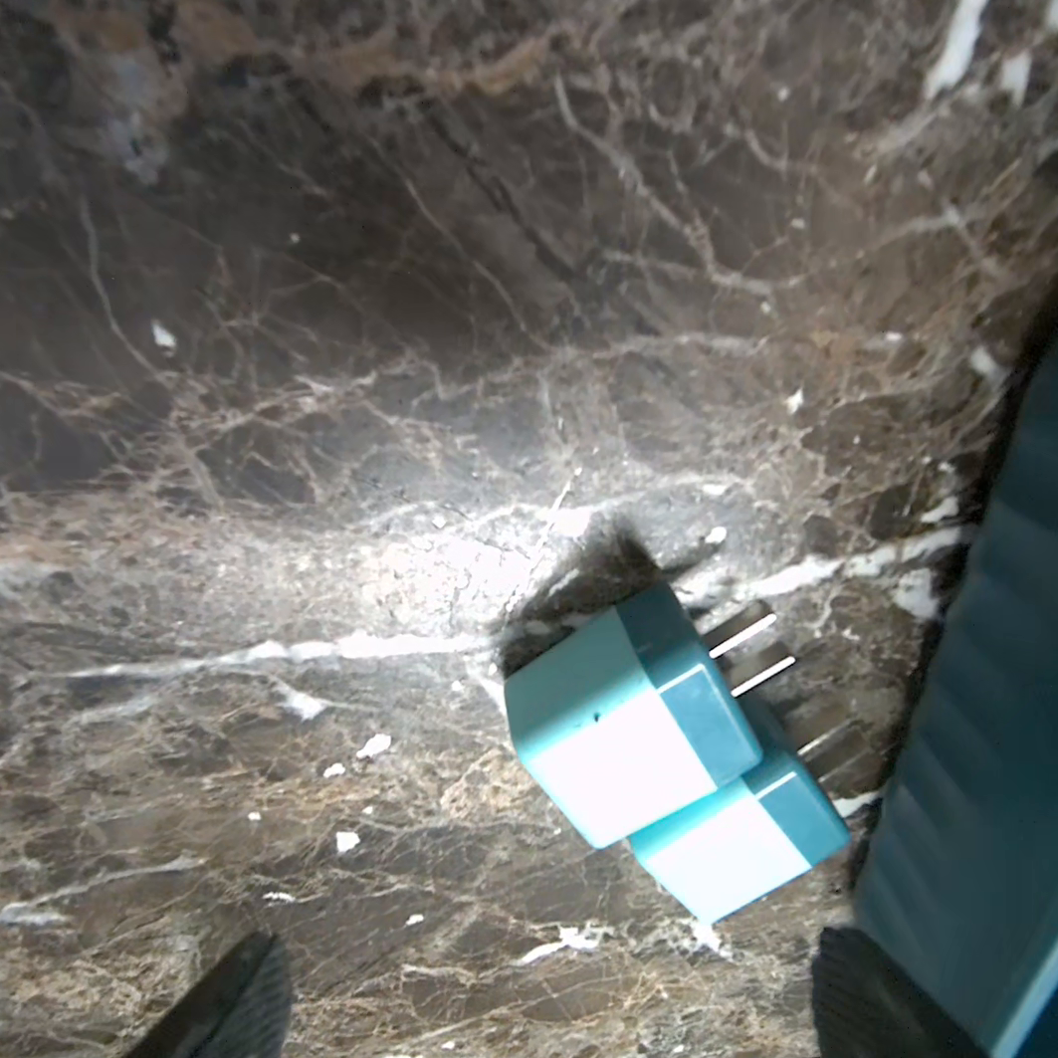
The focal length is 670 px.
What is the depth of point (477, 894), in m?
0.192
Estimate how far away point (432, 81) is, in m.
0.103
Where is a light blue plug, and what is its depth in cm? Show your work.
Pixel: (633, 736)
Edges: (532, 775), (717, 667)
Apparent size = √((717 - 532)² + (775 - 667)²) = 214 px
Real size ≈ 4.3 cm
Distance = focal length · real size / apparent size = 670 · 4.3 / 214 = 13.5 cm
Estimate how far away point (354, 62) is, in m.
0.101
